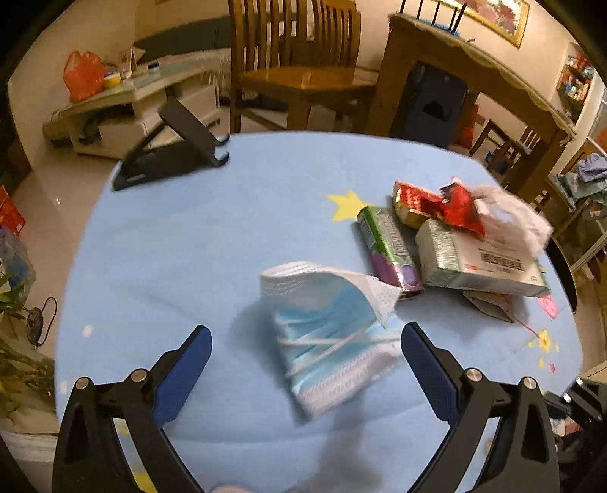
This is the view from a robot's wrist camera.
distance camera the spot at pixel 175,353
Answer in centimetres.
Around 7.9 centimetres.
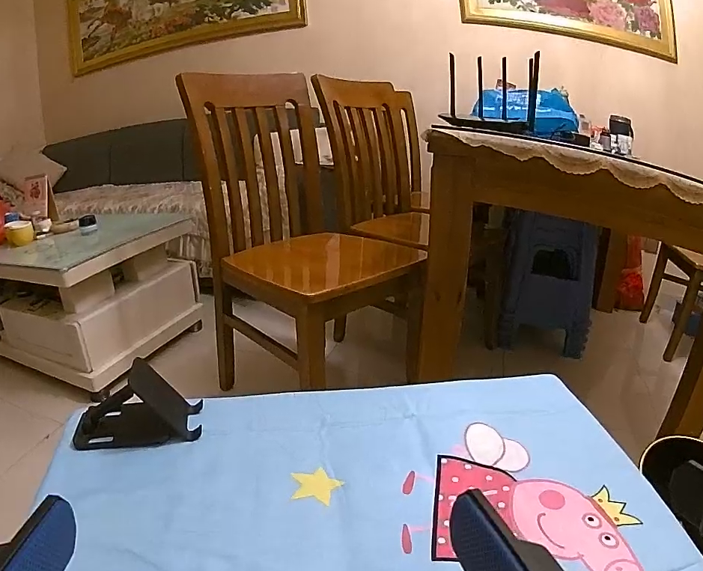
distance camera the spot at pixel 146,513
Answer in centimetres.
Around 33.5 centimetres.
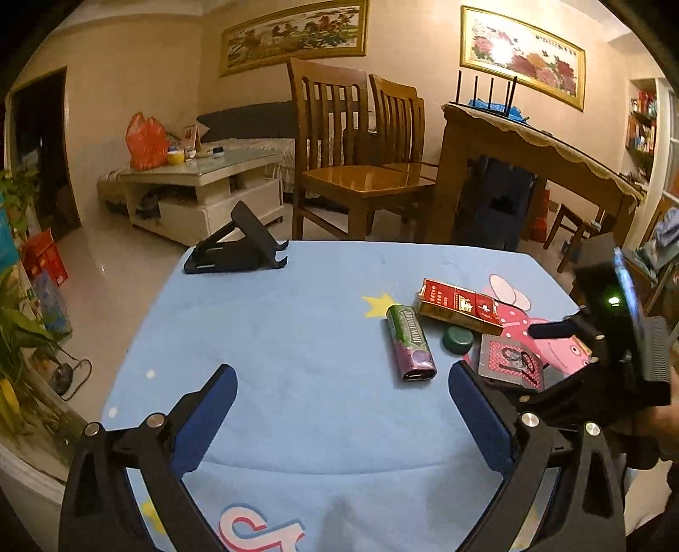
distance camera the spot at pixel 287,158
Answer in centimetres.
Around 151.9 centimetres.
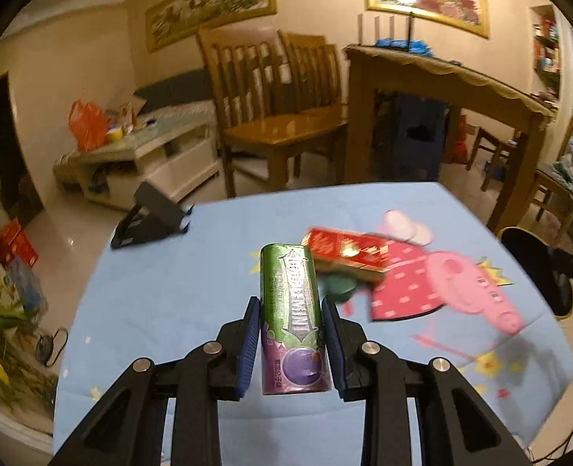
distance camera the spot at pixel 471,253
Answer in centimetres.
Around 25.4 centimetres.
